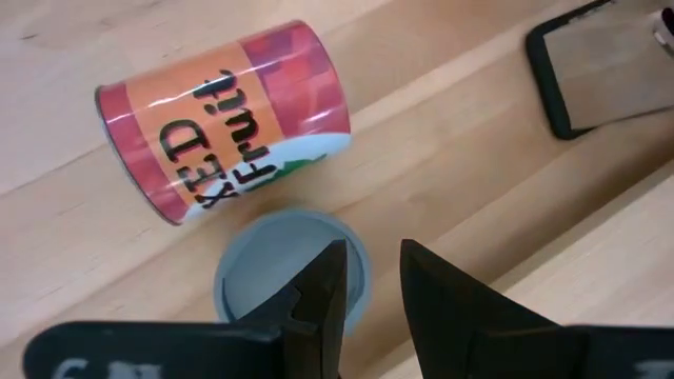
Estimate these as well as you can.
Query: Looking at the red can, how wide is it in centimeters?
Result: Around 5.4 cm, I'd say.
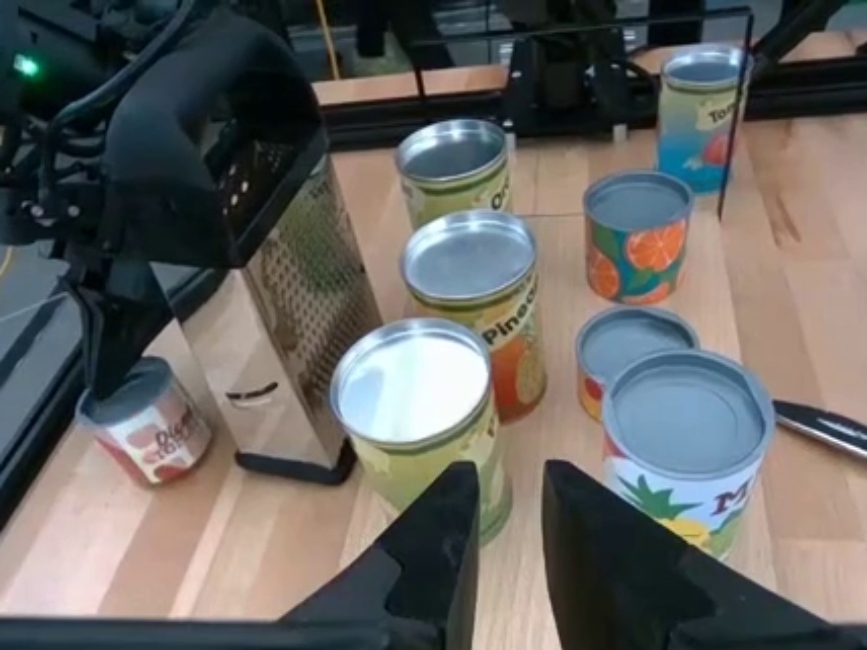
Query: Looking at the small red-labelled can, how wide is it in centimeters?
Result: Around 5.6 cm, I'd say.
